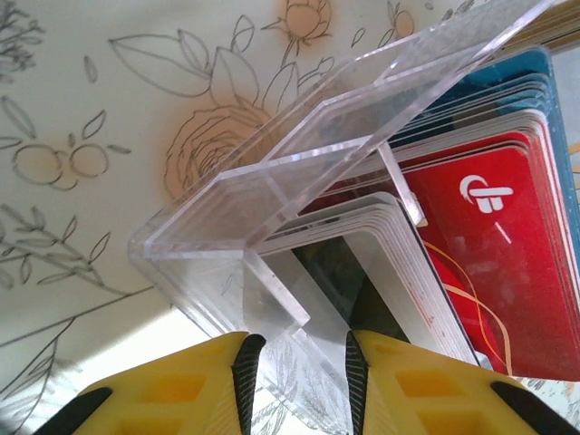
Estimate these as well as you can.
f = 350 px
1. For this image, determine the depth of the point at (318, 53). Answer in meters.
0.117 m.
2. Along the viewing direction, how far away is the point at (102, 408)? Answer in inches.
2.2 in.
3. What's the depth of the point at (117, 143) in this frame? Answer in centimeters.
9.0 cm.
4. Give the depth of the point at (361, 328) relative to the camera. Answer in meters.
0.093 m.
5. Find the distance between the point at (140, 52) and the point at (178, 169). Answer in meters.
0.031 m.
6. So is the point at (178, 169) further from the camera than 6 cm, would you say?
Yep.
